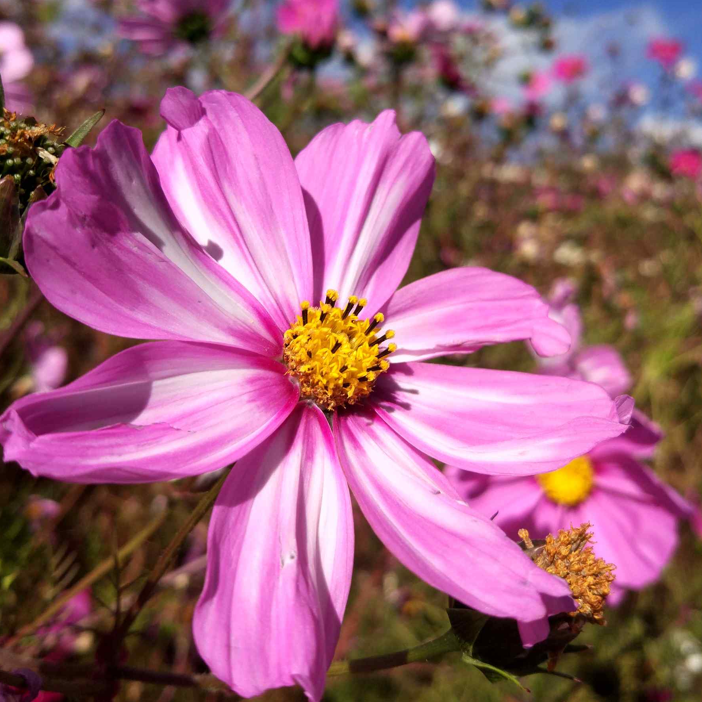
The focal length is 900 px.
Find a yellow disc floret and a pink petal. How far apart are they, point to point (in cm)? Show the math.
Yellow disc floret: pixel (336, 351), depth ≈ 11.5 cm
Pink petal: pixel (278, 563), depth ≈ 9.1 cm
Offset in the image plane ≈ 2.0 cm
Depth offset = 11.5 − 9.1 = 2.4 cm
Distance = √(offset in the image plane² + depth offset²) = √(2.0² + 2.4²) = 3.1 cm
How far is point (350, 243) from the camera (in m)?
0.13
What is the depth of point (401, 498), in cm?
10.2
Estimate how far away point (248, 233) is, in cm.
11.6
